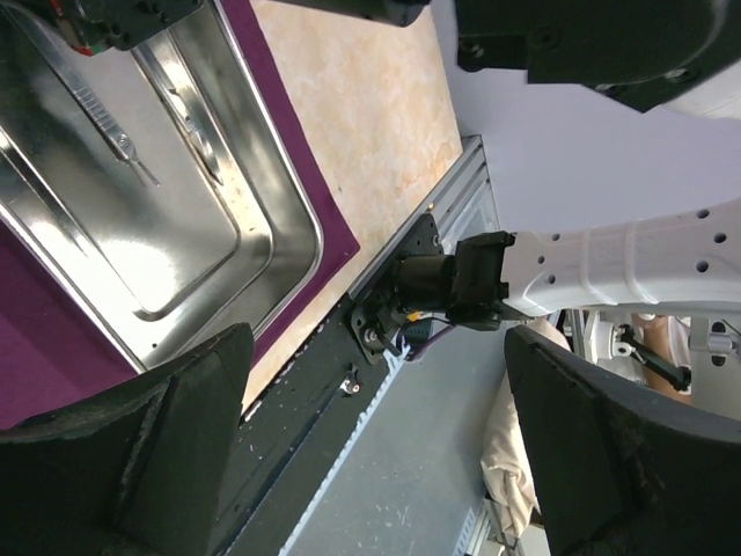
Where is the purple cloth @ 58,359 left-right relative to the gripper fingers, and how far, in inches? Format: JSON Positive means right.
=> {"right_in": -6.6}
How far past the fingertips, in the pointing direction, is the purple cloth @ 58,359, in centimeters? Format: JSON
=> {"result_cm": 3.5}
